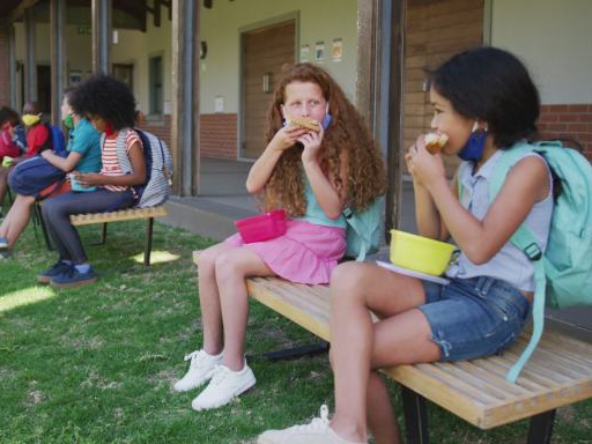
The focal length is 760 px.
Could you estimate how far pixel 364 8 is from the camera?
175 inches

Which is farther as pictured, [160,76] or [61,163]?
[160,76]

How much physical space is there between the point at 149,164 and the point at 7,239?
131 centimetres

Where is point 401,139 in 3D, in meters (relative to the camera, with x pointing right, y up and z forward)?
(0.65, 0.50, 4.59)

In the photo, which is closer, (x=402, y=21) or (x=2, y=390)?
(x=2, y=390)

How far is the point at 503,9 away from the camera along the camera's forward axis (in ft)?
25.5

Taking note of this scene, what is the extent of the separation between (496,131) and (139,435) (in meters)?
1.52

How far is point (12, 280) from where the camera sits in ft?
15.9

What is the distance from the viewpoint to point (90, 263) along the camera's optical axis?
5.38 metres

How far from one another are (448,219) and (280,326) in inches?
77.4

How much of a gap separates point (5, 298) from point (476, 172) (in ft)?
10.5

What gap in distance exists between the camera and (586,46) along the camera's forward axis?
683cm

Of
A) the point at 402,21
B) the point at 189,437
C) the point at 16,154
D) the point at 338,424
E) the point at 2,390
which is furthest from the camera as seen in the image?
the point at 16,154

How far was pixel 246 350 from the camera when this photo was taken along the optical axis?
3.42m

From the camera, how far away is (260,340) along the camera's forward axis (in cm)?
355

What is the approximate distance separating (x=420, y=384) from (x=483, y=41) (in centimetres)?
679

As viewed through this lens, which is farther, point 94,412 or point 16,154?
point 16,154

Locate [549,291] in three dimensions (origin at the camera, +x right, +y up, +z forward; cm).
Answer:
(68, -19, 200)

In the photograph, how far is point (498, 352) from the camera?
6.57 ft

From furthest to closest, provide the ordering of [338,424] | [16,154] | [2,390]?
[16,154] → [2,390] → [338,424]

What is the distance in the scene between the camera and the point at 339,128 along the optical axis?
2787mm

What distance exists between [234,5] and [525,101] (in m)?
12.4

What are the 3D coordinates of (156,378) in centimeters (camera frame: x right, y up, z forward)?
(-57, -64, 311)
